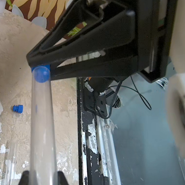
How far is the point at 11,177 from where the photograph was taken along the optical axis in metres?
0.241

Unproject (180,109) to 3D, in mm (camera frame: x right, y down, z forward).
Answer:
(39, 7, 93)

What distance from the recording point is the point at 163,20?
0.412ft

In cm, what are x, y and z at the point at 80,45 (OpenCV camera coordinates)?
(-0.9, -3.2, 11.9)

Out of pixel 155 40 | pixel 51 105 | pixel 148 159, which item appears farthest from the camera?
pixel 148 159

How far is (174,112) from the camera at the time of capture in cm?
10.0

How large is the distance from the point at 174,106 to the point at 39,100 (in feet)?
0.241

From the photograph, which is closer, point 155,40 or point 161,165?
point 155,40

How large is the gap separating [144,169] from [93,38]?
0.406m

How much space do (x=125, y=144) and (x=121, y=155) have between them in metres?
0.043

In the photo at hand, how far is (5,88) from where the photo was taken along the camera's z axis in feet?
1.113

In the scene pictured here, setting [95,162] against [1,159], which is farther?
[95,162]

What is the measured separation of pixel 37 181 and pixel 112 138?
393mm

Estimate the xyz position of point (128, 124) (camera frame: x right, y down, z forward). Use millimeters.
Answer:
(96, 87, 536)

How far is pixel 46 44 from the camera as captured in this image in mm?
131

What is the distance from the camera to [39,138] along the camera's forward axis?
8.5 centimetres

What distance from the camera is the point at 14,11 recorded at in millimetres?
633

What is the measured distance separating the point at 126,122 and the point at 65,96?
20.0cm

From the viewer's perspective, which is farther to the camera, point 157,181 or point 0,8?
point 0,8

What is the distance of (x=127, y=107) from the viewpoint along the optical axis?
23.46 inches

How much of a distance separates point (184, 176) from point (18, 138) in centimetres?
45.0

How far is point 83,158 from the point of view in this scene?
14.20 inches

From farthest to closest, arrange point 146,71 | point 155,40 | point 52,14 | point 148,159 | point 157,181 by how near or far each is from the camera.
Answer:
1. point 52,14
2. point 148,159
3. point 157,181
4. point 146,71
5. point 155,40
